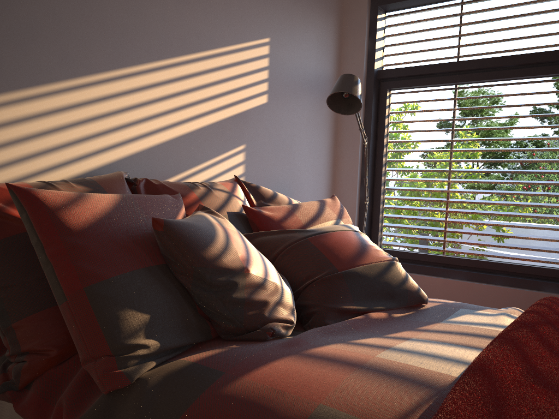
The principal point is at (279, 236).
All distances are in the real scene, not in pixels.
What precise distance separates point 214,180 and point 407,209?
5.23 feet

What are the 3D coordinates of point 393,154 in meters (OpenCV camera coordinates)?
(0.84, -0.61, 3.58)

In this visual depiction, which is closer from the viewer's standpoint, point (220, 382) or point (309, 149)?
point (220, 382)

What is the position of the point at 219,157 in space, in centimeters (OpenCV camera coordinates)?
(-32, -42, 262)

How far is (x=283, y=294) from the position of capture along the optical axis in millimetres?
1611

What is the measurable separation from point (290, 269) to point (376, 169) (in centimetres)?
196

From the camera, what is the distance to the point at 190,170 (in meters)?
2.46

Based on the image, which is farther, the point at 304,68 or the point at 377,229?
the point at 377,229

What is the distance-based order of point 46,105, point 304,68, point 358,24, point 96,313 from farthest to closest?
point 358,24 > point 304,68 > point 46,105 > point 96,313

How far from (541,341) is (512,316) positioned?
59 cm

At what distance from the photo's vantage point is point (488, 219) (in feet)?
10.6

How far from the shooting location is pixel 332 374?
1.17m

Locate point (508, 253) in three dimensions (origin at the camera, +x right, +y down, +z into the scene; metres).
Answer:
(1.50, 0.12, 3.16)

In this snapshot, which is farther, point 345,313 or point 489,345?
point 345,313

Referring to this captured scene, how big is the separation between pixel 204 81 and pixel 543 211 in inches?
86.9

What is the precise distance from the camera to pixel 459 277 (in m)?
3.23

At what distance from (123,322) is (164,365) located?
16cm

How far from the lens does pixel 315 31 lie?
10.7ft

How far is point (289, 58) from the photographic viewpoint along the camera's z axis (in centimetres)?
306

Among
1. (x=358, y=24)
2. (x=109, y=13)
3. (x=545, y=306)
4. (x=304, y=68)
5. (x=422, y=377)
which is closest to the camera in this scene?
(x=422, y=377)

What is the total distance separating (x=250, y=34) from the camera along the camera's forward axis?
2.74 meters

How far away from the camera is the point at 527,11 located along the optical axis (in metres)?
3.01

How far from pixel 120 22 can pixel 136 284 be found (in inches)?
50.6
